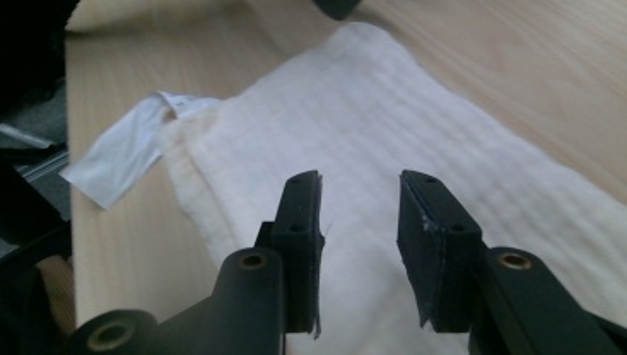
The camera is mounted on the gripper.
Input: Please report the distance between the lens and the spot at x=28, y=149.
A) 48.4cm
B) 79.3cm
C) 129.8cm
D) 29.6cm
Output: C
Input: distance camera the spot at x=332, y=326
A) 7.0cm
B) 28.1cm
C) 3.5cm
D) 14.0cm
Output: D
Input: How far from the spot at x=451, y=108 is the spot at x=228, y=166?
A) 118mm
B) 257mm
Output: A
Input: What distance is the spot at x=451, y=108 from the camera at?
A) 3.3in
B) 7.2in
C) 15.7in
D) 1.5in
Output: B
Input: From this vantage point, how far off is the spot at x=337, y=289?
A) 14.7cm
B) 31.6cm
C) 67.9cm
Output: A
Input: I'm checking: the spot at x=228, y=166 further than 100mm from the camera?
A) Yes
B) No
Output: A
